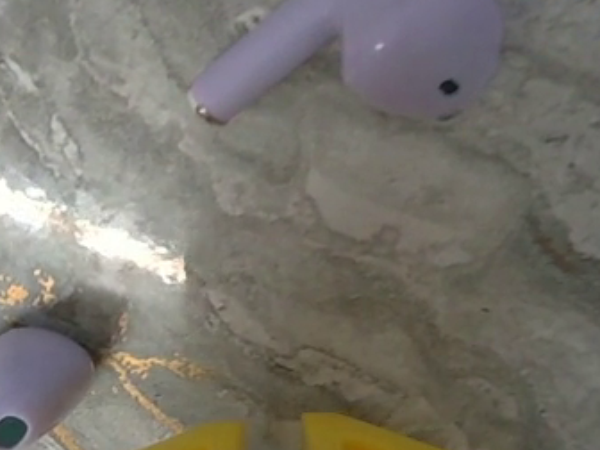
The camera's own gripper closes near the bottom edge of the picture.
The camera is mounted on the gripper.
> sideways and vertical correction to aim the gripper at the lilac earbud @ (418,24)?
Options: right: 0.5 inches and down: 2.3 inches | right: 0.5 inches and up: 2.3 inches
right: 0.5 inches and up: 2.3 inches
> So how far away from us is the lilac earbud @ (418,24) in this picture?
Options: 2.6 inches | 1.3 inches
2.6 inches
